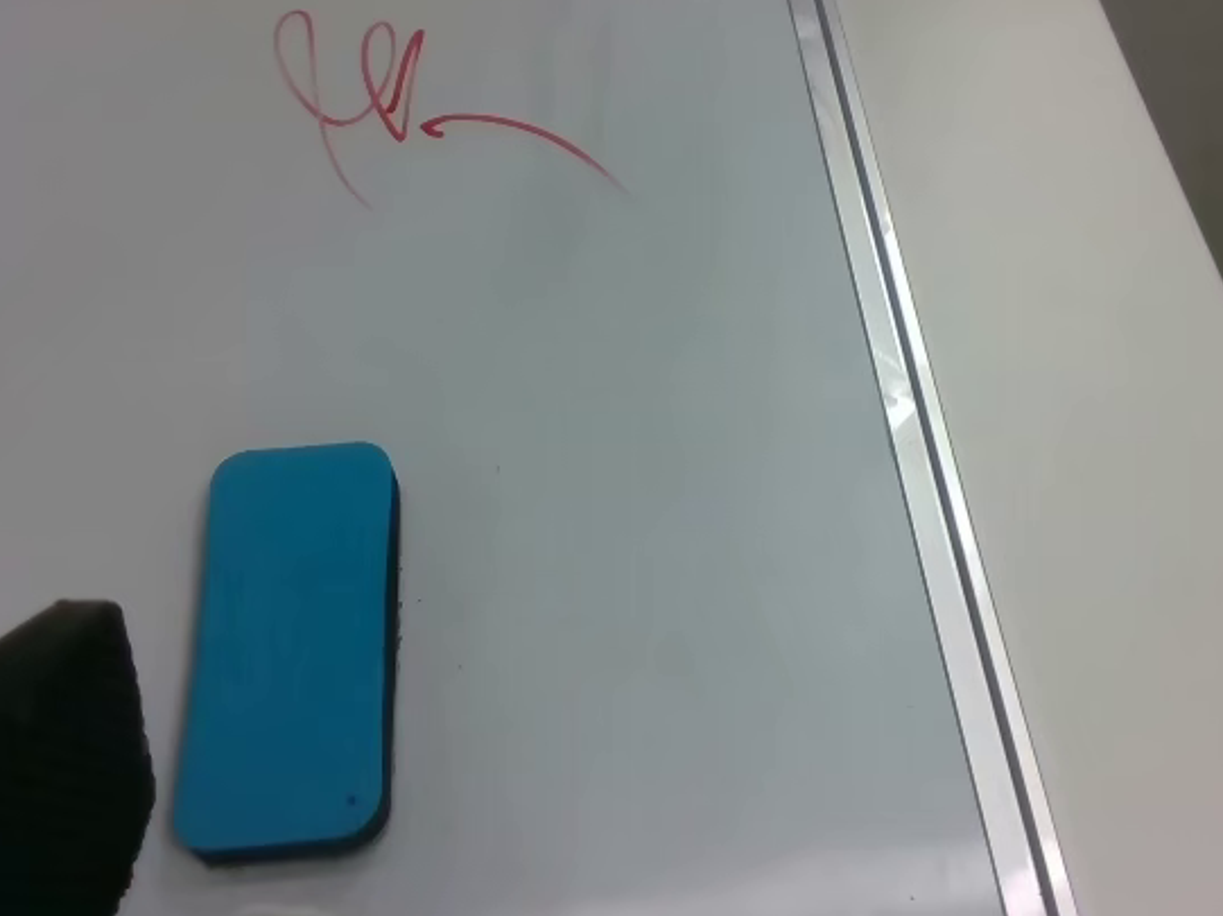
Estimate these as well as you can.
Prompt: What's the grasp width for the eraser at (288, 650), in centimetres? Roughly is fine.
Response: 6 centimetres

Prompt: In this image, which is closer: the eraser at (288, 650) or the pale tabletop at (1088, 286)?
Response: the eraser

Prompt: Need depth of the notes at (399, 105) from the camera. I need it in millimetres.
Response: 530 millimetres

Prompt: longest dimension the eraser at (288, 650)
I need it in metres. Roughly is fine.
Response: 0.12 metres

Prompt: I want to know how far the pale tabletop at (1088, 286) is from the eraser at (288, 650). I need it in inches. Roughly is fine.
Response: 12 inches

